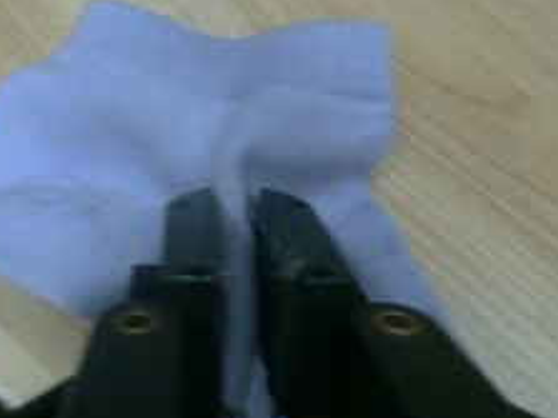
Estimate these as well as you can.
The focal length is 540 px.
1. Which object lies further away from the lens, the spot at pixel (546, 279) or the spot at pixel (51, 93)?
spot at pixel (546, 279)
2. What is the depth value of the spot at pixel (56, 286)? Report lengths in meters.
0.088
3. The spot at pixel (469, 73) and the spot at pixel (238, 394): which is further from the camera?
spot at pixel (469, 73)
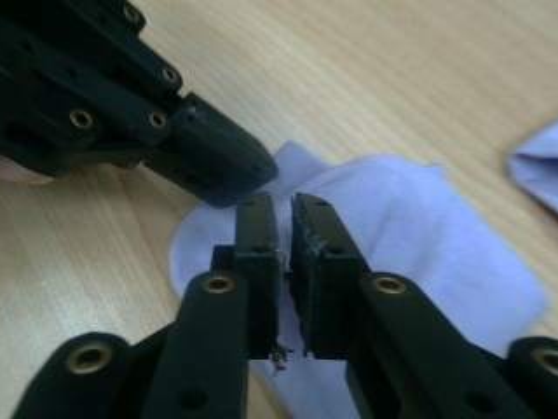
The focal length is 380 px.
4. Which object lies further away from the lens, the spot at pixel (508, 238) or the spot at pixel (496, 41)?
spot at pixel (496, 41)
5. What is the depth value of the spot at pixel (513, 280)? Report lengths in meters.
0.128
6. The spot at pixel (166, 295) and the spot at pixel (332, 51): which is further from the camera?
spot at pixel (332, 51)
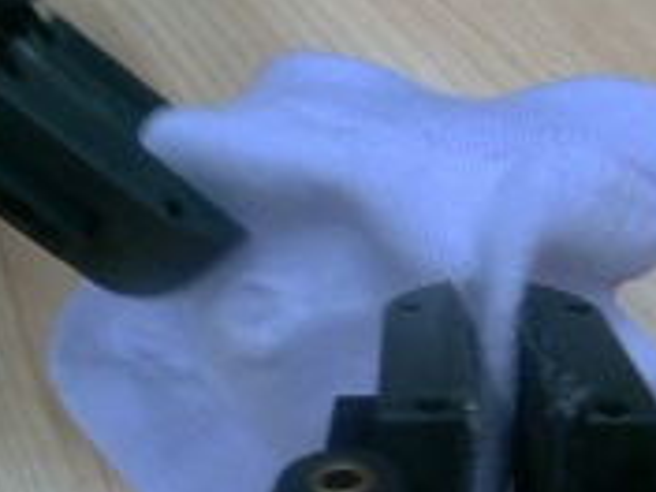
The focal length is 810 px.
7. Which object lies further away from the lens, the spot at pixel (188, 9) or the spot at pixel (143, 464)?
spot at pixel (188, 9)
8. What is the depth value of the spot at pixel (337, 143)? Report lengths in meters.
0.105
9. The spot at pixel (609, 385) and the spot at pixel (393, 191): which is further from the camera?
spot at pixel (393, 191)
